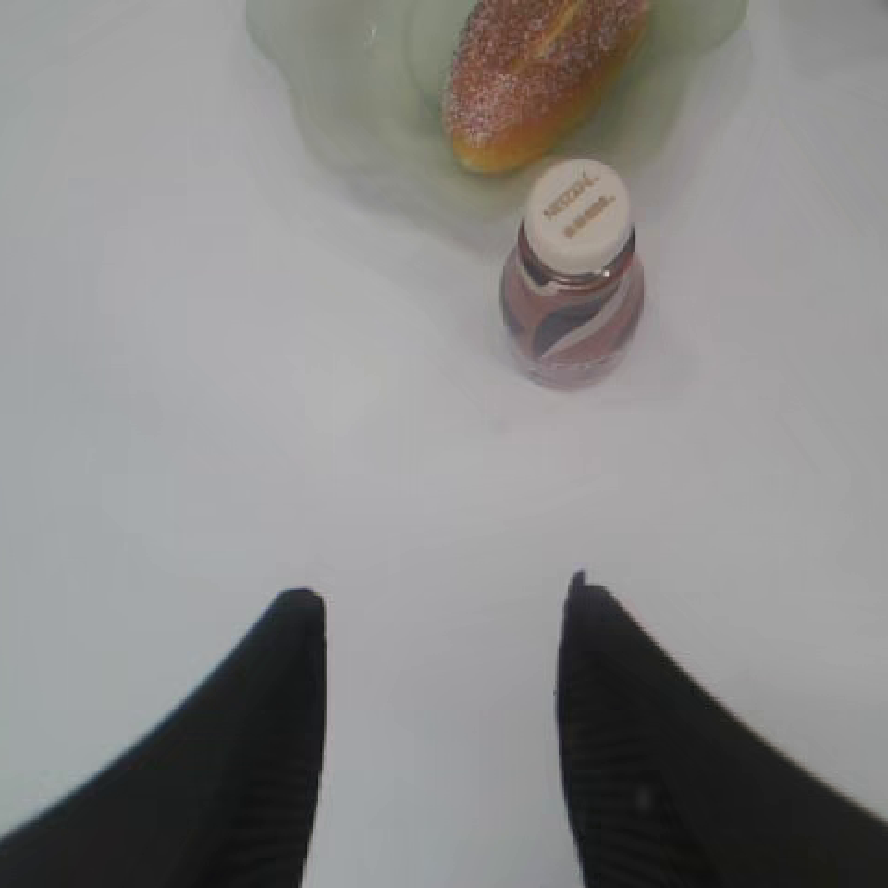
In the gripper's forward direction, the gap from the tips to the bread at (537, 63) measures 31.0 cm.
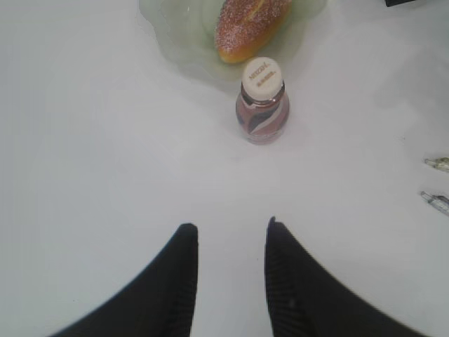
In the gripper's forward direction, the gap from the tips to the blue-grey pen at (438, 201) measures 25.2 cm.
